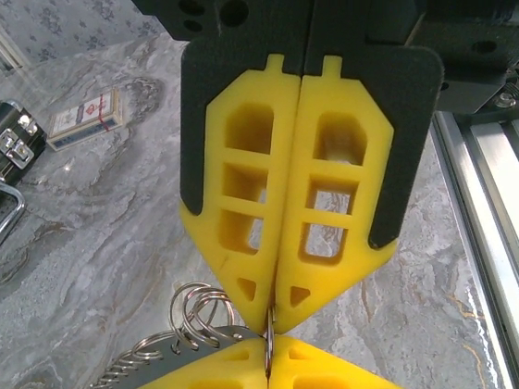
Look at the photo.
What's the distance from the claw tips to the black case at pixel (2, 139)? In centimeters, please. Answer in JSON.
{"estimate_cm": 42.3}

